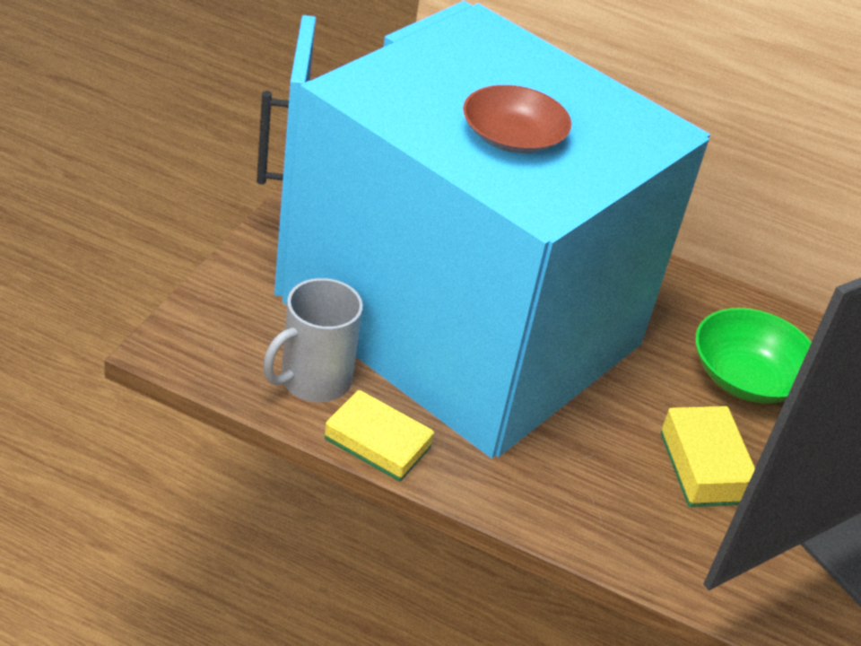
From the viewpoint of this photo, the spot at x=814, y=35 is 5.6 feet away.
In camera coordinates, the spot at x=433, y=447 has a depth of 4.6 feet.
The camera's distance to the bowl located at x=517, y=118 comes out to 4.4 feet.
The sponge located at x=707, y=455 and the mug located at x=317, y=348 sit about 1.4 feet from each other.
